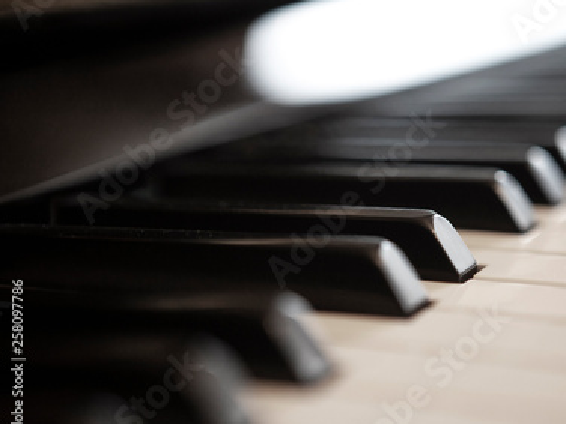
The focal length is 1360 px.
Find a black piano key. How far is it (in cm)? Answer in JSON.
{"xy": [288, 220], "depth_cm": 24.3}
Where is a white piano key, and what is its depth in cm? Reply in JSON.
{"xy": [509, 343], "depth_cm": 20.5}
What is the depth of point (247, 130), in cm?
33.1
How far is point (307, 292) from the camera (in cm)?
22.0
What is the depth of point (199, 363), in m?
0.182
